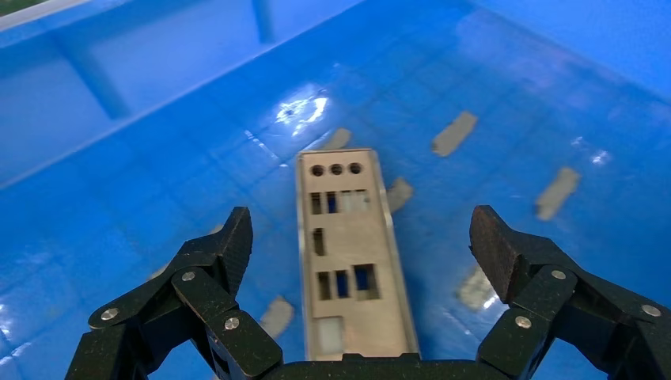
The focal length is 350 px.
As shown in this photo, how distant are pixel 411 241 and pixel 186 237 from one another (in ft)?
0.377

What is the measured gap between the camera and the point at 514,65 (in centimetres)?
25.8

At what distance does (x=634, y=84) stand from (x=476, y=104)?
126 mm

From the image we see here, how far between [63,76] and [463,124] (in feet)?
0.751

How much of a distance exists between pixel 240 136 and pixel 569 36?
26.1cm

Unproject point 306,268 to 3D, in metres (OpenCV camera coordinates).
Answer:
(-0.014, 0.034, 0.158)

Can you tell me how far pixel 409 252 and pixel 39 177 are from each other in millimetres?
207

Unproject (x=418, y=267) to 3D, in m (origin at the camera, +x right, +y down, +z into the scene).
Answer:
(0.041, 0.036, 0.171)

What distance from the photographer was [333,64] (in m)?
0.250

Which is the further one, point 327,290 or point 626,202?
point 626,202

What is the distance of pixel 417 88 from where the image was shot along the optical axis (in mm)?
240

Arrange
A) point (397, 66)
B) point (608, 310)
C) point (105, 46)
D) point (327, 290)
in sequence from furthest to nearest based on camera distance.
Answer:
point (397, 66) → point (105, 46) → point (327, 290) → point (608, 310)

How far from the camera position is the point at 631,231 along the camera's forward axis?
185 mm

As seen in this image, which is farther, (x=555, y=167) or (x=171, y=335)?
(x=555, y=167)

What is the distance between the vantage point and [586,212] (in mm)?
191

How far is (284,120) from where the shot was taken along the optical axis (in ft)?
0.720

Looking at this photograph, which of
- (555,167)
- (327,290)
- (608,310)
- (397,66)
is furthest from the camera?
(397,66)

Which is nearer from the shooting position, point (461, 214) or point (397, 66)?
point (461, 214)

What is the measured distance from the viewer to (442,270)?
0.559ft

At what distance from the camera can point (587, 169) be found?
0.679ft

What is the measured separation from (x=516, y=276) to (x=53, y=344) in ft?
0.617

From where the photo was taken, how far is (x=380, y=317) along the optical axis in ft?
0.478

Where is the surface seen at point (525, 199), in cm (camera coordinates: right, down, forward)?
(10.8, 0.3, 19.5)
